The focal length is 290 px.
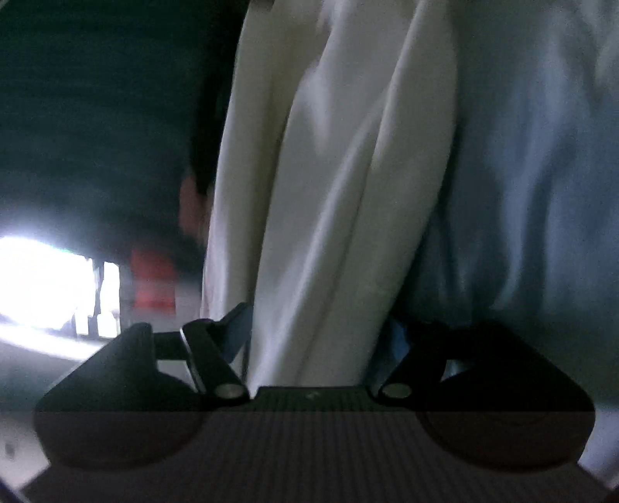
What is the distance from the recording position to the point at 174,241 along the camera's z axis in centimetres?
134.6

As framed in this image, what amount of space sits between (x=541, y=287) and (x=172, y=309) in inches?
47.15

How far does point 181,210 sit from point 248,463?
1.370 m

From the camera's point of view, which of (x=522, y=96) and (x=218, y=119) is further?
(x=218, y=119)

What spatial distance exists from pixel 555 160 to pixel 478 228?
0.047 meters

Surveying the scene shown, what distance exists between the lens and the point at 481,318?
0.108 metres

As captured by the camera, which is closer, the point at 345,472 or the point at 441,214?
the point at 345,472

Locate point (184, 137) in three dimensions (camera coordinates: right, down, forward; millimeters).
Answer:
(-640, -531, 1236)

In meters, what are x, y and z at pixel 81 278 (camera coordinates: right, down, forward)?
(-1.310, 0.182, 1.208)

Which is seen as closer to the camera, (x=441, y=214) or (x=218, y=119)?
(x=441, y=214)

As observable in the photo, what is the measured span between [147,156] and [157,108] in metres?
0.241

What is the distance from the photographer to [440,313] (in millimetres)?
126

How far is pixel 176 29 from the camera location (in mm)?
1019

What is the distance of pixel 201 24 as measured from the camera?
3.486 ft

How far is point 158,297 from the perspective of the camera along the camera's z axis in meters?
1.061

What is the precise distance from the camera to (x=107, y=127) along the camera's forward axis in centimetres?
104.0

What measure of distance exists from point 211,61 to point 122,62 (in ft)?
1.572

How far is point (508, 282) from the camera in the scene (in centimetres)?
9.9

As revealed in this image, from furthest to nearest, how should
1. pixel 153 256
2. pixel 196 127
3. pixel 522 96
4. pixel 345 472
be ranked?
1. pixel 196 127
2. pixel 153 256
3. pixel 522 96
4. pixel 345 472

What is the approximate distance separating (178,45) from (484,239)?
5.144ft

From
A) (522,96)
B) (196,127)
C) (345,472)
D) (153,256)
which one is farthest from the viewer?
(196,127)

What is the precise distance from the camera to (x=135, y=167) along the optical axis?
3.840ft

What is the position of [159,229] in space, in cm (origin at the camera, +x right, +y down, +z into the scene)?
(-78.2, -8.0, 129.9)
